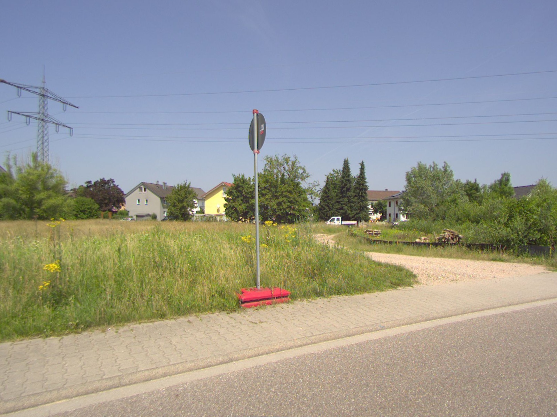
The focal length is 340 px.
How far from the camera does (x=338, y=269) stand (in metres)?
7.01

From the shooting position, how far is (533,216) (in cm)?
1192

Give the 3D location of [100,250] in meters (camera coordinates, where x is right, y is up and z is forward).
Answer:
(-3.09, -0.70, 5.82)

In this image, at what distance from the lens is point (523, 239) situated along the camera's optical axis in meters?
11.9

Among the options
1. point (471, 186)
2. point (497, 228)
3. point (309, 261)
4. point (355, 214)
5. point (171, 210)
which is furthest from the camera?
point (355, 214)

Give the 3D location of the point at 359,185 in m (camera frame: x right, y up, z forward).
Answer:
(16.23, 4.50, 70.03)

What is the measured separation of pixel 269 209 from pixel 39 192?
3332 centimetres

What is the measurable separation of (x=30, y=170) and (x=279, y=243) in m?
50.9

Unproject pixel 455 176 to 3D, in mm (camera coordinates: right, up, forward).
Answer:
(22175, 3860, 43891)

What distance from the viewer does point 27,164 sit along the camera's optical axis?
5240 cm

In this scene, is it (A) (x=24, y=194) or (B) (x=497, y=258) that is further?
(A) (x=24, y=194)

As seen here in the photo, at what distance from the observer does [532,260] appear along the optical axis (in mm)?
10495

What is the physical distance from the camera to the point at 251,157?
539cm

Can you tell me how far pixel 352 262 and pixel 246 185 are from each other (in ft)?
159

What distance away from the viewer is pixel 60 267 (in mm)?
4910

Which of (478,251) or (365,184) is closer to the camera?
(478,251)

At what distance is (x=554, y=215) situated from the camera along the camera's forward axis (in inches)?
482

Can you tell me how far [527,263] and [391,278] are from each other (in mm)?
5718

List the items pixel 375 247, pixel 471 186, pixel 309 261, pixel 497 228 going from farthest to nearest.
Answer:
pixel 471 186 > pixel 375 247 > pixel 497 228 > pixel 309 261

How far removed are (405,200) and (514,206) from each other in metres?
33.6

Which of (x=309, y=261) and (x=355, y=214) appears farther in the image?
(x=355, y=214)

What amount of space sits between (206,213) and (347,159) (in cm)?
3176

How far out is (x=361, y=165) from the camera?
233ft
